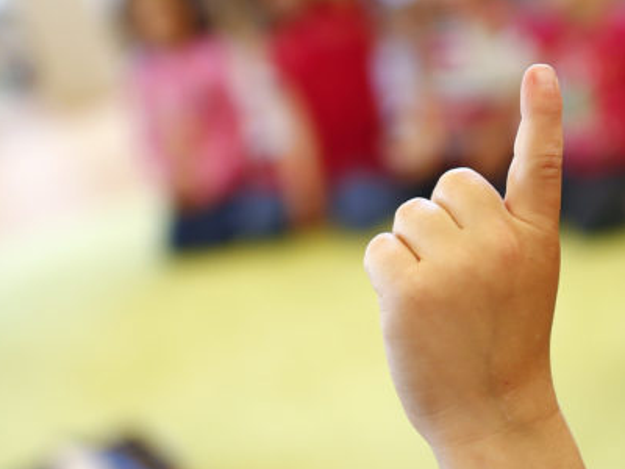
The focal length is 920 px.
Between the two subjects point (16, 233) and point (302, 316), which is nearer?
point (302, 316)

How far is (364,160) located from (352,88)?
0.18 meters

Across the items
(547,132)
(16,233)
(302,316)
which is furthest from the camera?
(16,233)

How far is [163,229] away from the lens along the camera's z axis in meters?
2.32

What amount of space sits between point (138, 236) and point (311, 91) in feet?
1.86

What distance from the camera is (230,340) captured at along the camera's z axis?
5.55 ft

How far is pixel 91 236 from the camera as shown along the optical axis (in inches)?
96.0

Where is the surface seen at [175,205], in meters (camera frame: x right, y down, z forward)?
(-0.32, -0.07, 2.26)

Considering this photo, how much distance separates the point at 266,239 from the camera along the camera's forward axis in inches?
84.3

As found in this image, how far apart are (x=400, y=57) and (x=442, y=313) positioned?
1891mm

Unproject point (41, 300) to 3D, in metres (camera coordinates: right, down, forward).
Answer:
(-0.59, 0.14, 2.11)

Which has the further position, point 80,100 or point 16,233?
point 80,100

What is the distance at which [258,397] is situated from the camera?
1474mm

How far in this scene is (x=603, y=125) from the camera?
178cm

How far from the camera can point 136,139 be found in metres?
3.17

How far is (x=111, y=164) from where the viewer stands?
3.04 meters

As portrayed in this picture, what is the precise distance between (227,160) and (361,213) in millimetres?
460

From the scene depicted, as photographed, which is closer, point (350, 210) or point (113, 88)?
point (350, 210)

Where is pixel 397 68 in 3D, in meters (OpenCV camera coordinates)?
(0.21, -0.40, 2.18)

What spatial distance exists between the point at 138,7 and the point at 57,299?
0.70 meters

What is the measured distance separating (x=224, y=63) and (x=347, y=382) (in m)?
1.12

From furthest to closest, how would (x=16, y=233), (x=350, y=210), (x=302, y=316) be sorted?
(x=16, y=233)
(x=350, y=210)
(x=302, y=316)

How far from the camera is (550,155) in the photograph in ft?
0.95
